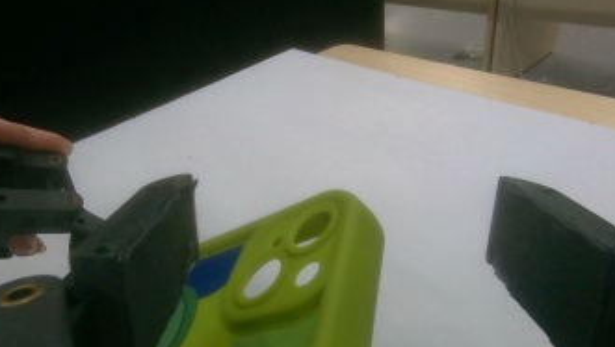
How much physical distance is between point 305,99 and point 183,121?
13.8 cm

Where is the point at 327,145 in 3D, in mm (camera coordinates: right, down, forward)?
(18, -25, 365)

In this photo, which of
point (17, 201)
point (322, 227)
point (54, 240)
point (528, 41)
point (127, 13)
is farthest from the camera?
point (528, 41)

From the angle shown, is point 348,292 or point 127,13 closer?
point 348,292

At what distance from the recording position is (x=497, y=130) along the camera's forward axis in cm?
34.6

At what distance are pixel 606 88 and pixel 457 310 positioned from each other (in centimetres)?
183.0

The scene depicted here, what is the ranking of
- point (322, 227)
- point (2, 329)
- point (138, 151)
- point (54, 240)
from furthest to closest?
point (138, 151)
point (54, 240)
point (322, 227)
point (2, 329)

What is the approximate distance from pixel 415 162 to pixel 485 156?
55 mm

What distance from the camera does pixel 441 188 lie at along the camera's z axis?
0.296m

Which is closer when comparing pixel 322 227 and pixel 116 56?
pixel 322 227

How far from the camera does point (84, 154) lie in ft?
1.365

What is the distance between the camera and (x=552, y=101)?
1.315ft

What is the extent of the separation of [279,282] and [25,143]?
137mm

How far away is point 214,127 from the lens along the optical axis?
1.400 ft

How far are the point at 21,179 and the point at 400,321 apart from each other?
0.623 feet

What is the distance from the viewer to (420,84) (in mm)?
440

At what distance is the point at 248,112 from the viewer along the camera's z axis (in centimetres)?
44.3

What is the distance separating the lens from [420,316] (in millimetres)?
214

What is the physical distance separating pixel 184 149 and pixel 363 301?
34.3cm

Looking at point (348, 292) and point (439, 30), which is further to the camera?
point (439, 30)

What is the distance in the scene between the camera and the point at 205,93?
1.640 ft

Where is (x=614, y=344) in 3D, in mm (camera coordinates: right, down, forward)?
(53, 29, 69)

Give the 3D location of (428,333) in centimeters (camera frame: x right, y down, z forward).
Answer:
(6.2, 8.2, 20.6)
